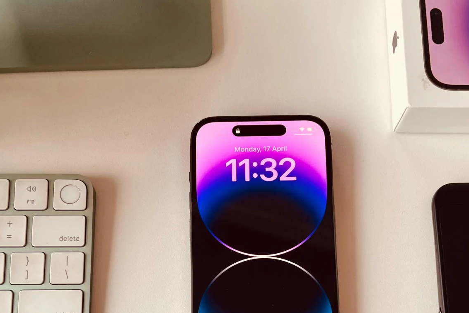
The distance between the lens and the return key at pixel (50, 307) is 357 mm.
